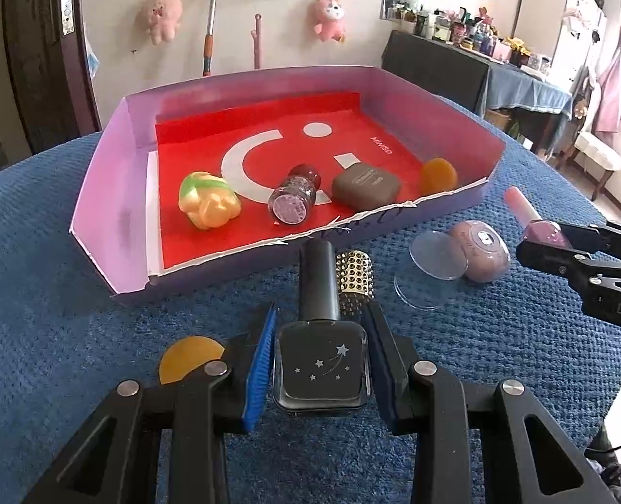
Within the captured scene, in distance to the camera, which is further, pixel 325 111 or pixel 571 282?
pixel 325 111

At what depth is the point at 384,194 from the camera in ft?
0.732

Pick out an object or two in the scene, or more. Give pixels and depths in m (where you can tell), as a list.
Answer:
- gold studded cylinder [355, 273]: 0.164 m
- purple tray [108, 198]: 0.173 m
- brown case [365, 188]: 0.225 m
- blue cloth [31, 314]
- clear disc [437, 251]
- yellow disc [191, 357]: 0.131 m

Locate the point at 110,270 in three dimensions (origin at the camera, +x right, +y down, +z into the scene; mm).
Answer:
(-118, 13, 147)

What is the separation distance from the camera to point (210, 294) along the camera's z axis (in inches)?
6.91

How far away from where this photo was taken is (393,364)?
8.2cm

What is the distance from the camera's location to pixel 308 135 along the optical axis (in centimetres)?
31.6

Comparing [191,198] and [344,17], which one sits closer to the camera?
[191,198]

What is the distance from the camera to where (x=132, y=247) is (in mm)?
194

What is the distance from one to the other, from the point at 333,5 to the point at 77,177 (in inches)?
52.58

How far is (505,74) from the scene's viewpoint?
3.052 feet

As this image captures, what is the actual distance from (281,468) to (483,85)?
133.9 cm

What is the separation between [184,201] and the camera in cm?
18.4

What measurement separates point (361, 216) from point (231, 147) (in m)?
0.188

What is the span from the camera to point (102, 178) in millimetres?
164

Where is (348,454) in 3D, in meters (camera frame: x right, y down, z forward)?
(0.017, 0.097, 0.118)

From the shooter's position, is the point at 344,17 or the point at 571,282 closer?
the point at 571,282

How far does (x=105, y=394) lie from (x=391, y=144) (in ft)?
1.128
